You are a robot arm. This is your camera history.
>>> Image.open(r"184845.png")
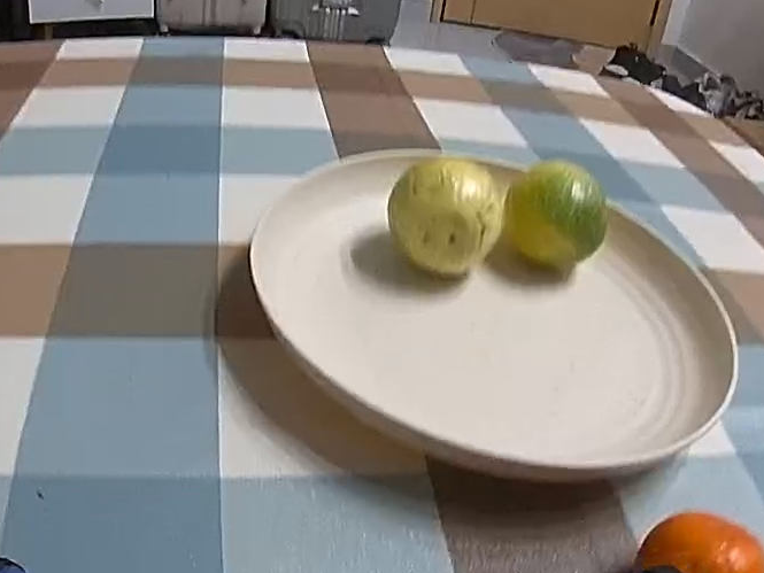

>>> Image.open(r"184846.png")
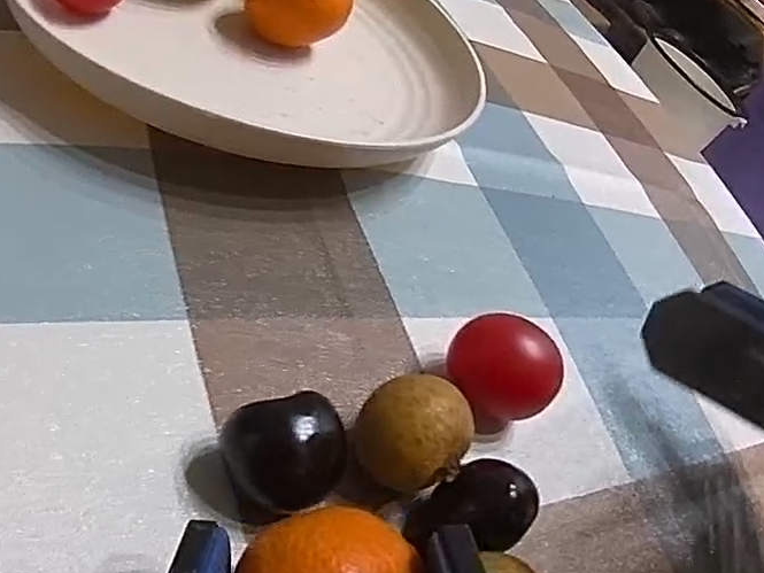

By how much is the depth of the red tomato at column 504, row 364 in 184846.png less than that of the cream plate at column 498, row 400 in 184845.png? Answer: 7.5 cm
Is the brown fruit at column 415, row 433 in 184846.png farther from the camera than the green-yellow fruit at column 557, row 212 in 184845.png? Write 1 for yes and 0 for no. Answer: 0
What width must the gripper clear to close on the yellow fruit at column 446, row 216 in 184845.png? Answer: 5.3 cm
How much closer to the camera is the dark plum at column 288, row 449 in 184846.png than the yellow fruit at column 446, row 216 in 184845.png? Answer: 14.0 cm
